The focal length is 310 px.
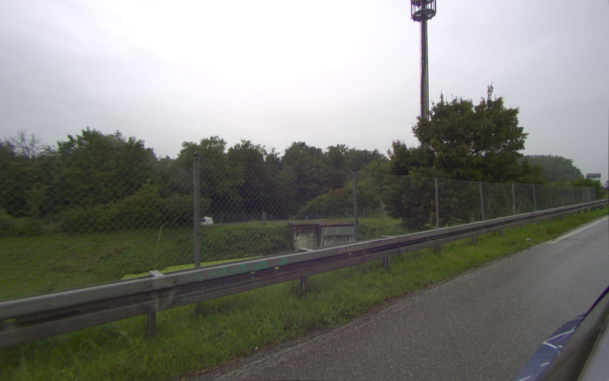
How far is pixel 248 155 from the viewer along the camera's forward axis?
73231mm

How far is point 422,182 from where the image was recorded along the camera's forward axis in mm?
15516

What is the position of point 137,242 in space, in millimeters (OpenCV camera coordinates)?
(-17863, 5861, 34469)

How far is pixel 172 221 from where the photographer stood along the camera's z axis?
1523 inches

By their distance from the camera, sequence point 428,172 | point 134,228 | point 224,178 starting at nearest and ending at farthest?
point 428,172, point 134,228, point 224,178

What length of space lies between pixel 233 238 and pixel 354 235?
15651mm

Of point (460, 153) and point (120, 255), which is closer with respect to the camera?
point (460, 153)

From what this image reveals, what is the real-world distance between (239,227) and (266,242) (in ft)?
14.8

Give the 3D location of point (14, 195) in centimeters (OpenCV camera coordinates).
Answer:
(-4020, 120, 4428)

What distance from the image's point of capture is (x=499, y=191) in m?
14.9

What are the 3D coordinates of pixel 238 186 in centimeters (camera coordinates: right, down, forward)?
(-1480, -5, 7483)

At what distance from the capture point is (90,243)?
32443mm

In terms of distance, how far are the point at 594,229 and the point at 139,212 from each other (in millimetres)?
39676

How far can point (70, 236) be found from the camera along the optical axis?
32.7 metres

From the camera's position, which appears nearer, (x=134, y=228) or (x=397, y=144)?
(x=397, y=144)

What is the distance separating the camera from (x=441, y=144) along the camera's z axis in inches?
642

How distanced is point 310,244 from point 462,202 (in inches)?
1086

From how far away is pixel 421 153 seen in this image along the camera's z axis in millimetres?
17092

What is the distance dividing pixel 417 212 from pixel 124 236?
3181cm

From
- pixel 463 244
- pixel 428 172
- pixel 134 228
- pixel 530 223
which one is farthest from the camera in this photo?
pixel 134 228

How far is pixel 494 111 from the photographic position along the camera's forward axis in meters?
17.3

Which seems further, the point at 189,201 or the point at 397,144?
the point at 189,201

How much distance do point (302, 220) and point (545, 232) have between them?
38146 mm
